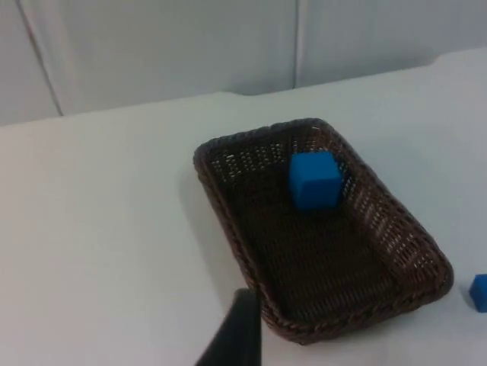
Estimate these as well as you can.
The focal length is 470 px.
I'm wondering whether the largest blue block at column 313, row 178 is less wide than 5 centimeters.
No
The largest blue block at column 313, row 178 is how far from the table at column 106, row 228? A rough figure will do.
26 centimeters
